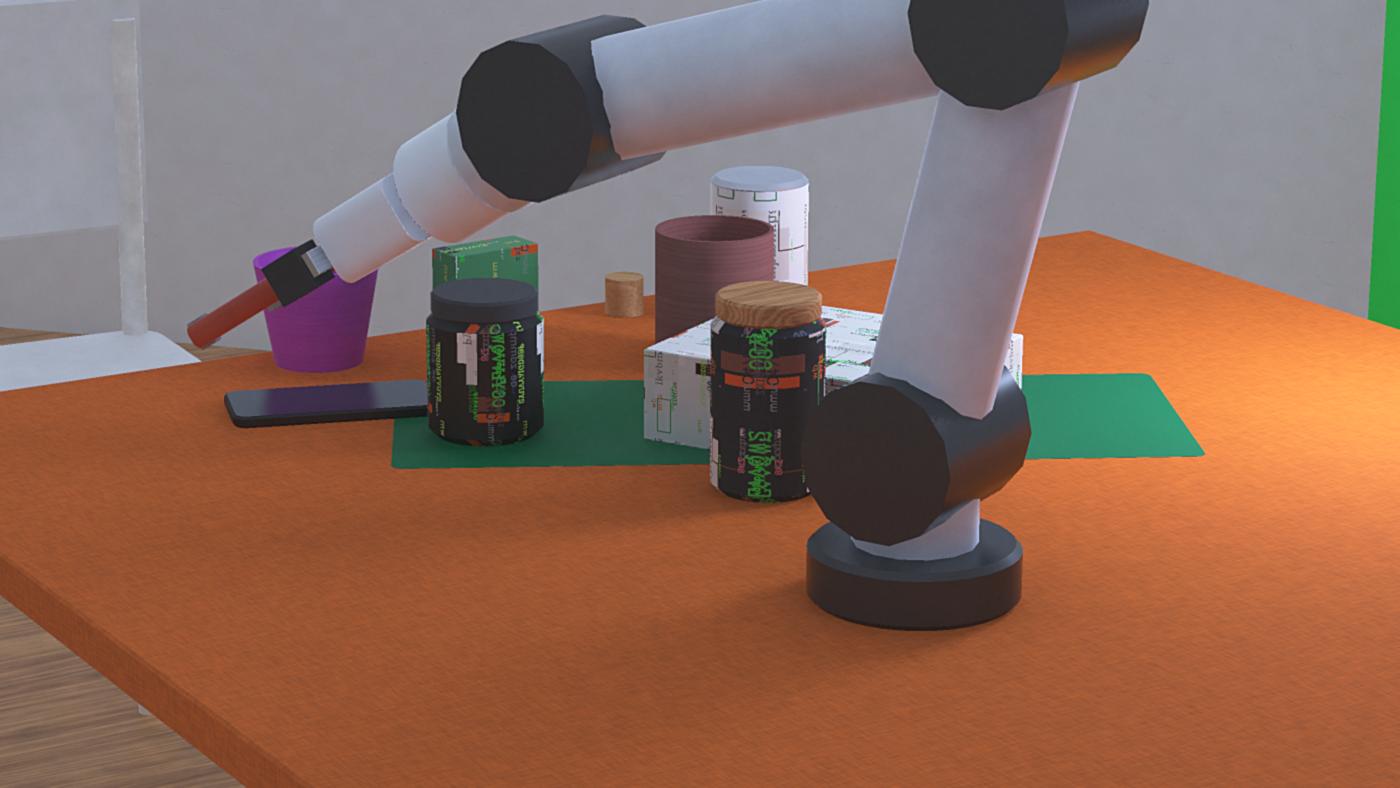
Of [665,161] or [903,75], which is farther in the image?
[665,161]

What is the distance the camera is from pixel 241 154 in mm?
5571

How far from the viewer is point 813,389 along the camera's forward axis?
2.207 m

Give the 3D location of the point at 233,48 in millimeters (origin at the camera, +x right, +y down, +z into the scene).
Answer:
(-737, -546, 5526)

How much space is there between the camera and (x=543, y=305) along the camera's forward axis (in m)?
5.487

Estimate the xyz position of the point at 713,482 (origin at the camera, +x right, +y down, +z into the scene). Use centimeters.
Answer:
(0.9, 5.7, 223.5)

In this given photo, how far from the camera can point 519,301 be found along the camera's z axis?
2316 mm

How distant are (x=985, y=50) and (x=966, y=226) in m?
0.106

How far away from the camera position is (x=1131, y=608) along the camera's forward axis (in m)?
2.030

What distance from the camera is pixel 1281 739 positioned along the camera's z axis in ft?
6.016

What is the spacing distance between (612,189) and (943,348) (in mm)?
3464

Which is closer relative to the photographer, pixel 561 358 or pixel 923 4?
pixel 923 4

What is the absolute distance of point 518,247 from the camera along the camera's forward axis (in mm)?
2488

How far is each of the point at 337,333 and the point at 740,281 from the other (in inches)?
11.44

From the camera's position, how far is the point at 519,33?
537.8 centimetres

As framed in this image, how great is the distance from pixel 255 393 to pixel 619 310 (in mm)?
345

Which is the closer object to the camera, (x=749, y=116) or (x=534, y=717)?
(x=534, y=717)
